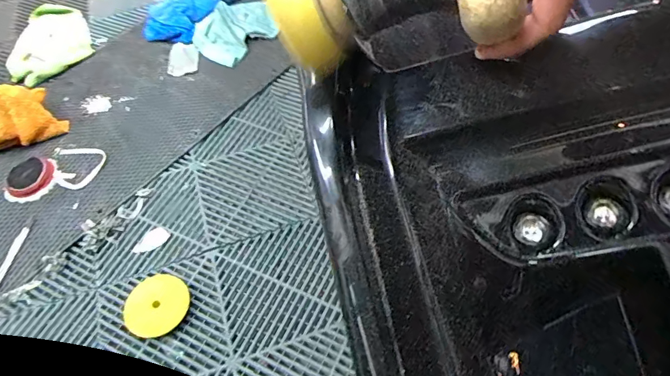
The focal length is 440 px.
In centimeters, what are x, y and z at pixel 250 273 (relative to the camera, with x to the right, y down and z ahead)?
(-14.2, 14.5, 74.1)

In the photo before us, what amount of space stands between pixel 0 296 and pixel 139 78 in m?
0.528

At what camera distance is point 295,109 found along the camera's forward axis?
0.931 meters

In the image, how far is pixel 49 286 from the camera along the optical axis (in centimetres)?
74.6

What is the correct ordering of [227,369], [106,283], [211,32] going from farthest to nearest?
1. [211,32]
2. [106,283]
3. [227,369]

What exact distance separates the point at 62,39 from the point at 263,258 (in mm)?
803

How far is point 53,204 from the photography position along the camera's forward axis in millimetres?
819

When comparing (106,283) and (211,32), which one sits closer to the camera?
(106,283)

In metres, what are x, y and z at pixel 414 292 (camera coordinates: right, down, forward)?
(0.055, 0.073, 0.307)

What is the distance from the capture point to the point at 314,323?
2.240 feet

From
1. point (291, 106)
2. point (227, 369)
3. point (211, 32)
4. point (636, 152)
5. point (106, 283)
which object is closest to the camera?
point (636, 152)

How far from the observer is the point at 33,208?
81.5 centimetres

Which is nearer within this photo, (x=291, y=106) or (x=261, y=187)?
(x=261, y=187)

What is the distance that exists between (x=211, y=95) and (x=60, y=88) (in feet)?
1.122

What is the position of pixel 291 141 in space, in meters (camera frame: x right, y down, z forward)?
(-0.089, -0.093, 0.886)

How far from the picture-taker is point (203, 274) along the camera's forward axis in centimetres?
74.5

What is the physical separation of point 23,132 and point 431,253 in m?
0.912

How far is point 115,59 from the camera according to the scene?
1.043 m

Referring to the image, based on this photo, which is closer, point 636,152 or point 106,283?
point 636,152

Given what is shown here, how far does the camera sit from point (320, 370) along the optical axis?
25.43 inches

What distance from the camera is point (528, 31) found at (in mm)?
262

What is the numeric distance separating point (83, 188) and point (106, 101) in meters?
0.239

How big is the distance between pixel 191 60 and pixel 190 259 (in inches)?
19.66
